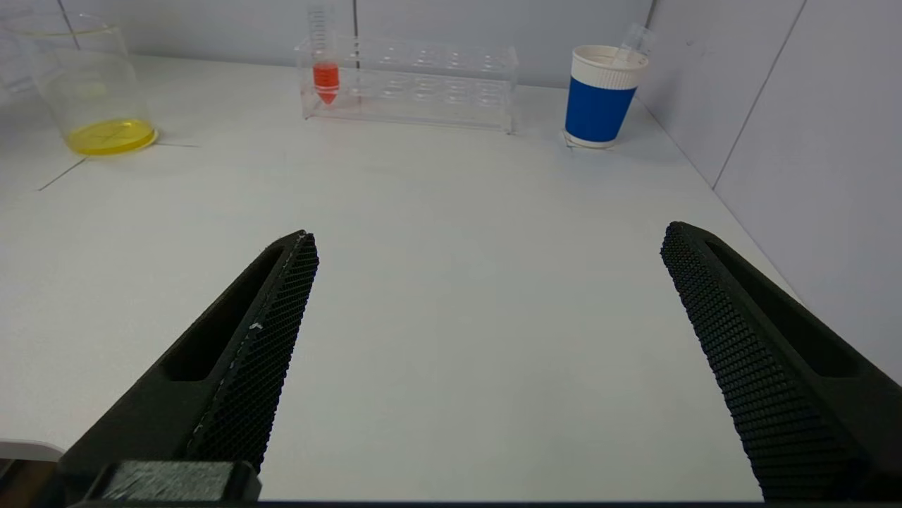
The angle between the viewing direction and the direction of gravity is 52°.
